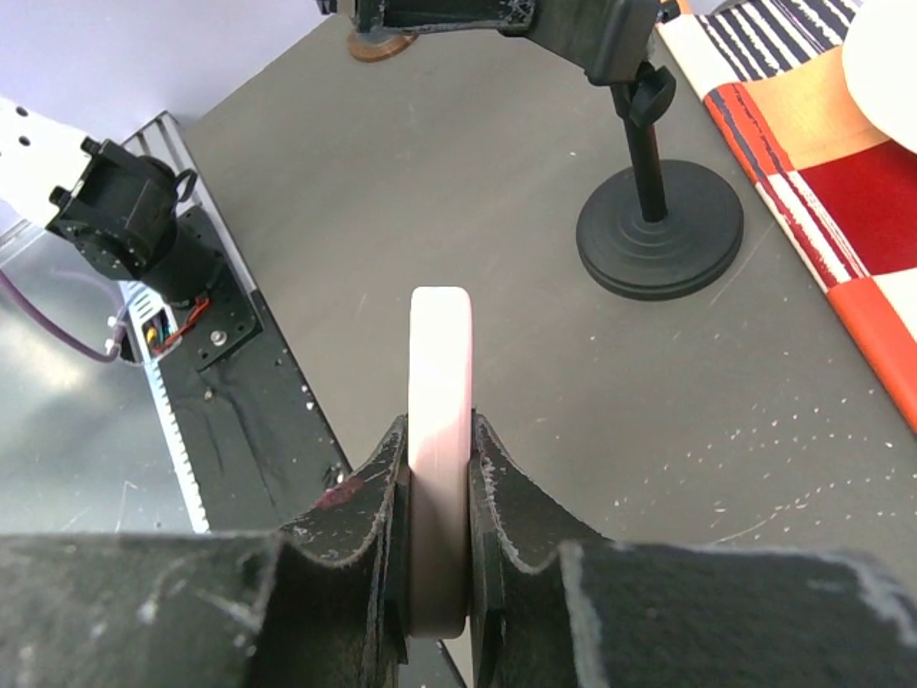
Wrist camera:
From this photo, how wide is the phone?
11 millimeters
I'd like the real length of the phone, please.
67 millimeters
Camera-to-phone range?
106 millimeters
